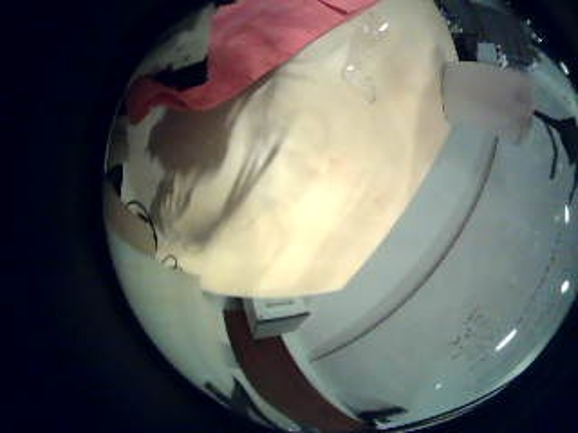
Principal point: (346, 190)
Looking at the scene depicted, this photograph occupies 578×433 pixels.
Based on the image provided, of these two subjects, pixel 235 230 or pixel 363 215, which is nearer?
pixel 235 230

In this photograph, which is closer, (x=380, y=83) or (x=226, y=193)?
(x=226, y=193)

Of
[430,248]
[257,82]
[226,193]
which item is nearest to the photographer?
[257,82]

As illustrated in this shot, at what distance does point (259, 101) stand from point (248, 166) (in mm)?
56

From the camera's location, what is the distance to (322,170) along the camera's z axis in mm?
147

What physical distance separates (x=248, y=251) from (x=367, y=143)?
200 millimetres

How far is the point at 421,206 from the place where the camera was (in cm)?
69.5

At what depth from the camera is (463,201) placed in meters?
0.571

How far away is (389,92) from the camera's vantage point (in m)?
0.149

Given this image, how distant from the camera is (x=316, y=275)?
232 millimetres

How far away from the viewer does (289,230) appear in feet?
0.509

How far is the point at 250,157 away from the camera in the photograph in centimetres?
9.9

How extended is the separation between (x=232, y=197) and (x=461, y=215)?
2.747 feet

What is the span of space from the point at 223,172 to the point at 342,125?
12.3 centimetres

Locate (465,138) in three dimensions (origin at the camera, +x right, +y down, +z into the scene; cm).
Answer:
(75.6, -33.7, 65.2)

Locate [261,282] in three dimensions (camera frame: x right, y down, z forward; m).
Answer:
(-0.132, 0.142, 0.161)

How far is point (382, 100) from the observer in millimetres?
148

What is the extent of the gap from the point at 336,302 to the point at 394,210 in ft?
2.838

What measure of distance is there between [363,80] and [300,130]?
3.61 inches

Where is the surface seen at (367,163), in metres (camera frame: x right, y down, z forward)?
(0.028, -0.037, 0.181)

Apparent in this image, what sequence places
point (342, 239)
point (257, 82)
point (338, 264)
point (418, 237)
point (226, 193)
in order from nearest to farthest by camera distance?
point (257, 82) < point (226, 193) < point (342, 239) < point (338, 264) < point (418, 237)

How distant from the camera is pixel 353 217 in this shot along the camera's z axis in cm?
21.5

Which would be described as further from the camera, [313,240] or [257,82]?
[313,240]
